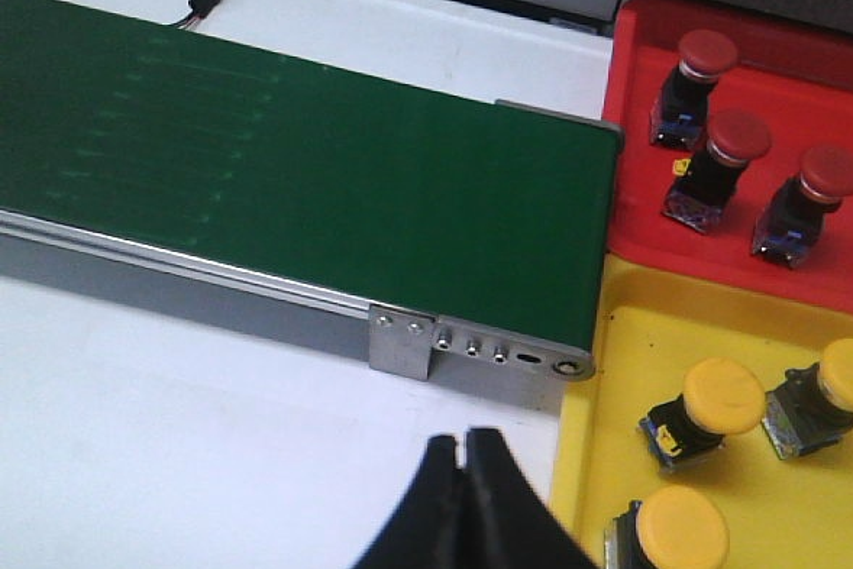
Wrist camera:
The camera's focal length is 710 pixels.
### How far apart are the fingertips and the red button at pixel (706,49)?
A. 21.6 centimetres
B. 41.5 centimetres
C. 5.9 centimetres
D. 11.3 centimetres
B. 41.5 centimetres

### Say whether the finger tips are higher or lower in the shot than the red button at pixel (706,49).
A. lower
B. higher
A. lower

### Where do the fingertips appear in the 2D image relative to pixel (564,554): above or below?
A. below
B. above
B. above

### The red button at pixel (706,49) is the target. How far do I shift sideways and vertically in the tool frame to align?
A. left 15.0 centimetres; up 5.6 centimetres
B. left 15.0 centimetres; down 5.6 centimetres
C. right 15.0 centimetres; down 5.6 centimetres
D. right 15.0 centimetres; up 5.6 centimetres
D. right 15.0 centimetres; up 5.6 centimetres

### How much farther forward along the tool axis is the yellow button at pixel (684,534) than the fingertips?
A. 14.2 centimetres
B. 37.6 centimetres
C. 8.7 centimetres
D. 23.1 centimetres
A. 14.2 centimetres

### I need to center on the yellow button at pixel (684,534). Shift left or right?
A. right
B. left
A. right

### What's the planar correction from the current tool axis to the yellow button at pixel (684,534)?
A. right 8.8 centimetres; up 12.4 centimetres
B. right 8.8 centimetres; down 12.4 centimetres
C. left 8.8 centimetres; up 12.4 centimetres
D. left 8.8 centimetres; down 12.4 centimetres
B. right 8.8 centimetres; down 12.4 centimetres

